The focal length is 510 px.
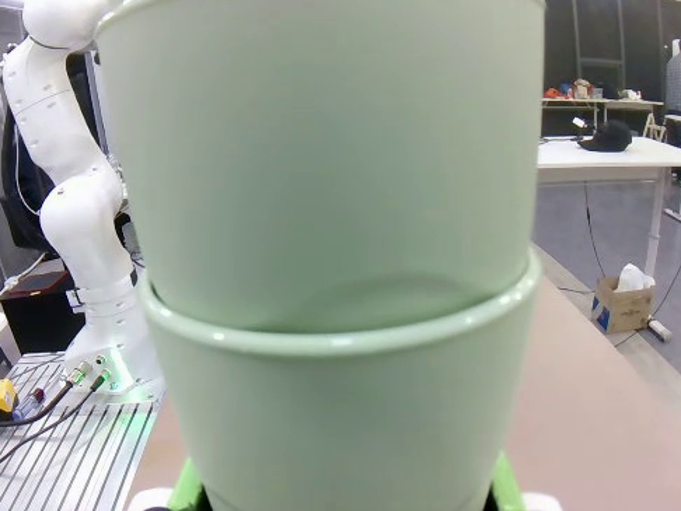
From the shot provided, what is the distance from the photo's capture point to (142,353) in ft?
2.796

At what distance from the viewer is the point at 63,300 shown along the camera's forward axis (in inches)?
81.22

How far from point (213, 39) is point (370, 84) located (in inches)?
0.75

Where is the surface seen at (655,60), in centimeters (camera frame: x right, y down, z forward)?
(428.4, -272.0, 558.1)

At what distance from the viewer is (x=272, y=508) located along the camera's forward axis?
0.081 metres

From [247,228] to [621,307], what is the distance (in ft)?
8.129

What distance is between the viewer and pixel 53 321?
6.862 feet

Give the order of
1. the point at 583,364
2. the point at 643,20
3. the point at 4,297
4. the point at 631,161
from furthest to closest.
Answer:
the point at 643,20 → the point at 4,297 → the point at 631,161 → the point at 583,364

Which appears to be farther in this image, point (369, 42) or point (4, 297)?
point (4, 297)

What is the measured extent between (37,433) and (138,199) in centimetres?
88.7

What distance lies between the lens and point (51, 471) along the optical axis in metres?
0.652

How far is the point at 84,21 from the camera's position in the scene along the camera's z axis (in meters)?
0.651

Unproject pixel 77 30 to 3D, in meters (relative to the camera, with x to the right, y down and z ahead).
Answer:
(-0.398, -0.358, 0.650)

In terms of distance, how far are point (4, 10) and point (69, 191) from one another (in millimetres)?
4498

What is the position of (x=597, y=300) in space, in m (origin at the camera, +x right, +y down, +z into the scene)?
(1.298, 0.205, 2.304)

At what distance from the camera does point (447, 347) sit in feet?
0.225

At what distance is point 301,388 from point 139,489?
48.8cm

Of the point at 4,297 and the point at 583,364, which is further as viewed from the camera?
the point at 4,297

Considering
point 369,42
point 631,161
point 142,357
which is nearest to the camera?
point 369,42

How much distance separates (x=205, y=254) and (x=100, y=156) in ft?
2.772

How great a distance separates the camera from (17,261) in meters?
3.798

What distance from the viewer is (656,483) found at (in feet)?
1.265

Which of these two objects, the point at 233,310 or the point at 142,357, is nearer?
the point at 233,310
